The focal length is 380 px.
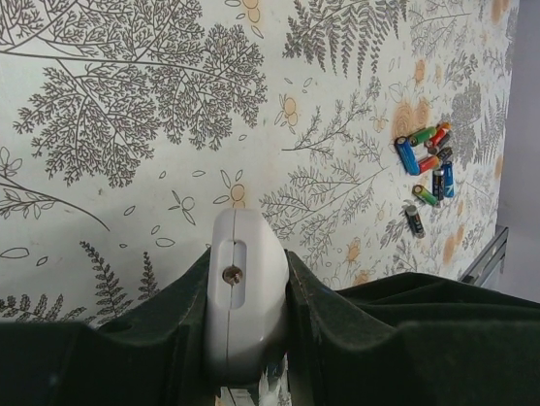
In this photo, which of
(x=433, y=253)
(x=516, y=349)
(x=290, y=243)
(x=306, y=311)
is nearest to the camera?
(x=516, y=349)

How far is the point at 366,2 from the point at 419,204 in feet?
0.663

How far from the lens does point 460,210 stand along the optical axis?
0.489 metres

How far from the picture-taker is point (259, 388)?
9.4 cm

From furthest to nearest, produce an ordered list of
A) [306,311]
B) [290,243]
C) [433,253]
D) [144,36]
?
[433,253], [290,243], [144,36], [306,311]

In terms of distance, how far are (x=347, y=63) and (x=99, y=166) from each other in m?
0.182

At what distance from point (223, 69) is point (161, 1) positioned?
4.0 centimetres

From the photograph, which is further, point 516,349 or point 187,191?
point 187,191

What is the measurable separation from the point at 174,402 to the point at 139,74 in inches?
5.06

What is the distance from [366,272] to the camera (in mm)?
322

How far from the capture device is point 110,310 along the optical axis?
15.5 cm

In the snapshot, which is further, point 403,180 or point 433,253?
point 433,253

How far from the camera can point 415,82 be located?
33.8cm

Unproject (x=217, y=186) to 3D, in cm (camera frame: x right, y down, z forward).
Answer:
(-2.6, -0.8, 18.9)

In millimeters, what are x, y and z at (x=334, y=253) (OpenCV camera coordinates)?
(47, 37, 280)

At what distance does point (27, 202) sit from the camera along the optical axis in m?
0.127

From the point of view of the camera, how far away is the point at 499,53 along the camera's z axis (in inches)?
20.31

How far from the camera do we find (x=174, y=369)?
6.0cm

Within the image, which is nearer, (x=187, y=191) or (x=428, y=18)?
(x=187, y=191)

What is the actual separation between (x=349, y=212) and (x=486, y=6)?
13.53 inches

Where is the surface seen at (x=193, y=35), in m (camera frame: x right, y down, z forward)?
(-0.034, -0.073, 0.167)

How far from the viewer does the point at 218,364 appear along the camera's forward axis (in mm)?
89

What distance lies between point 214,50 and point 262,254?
0.382 ft
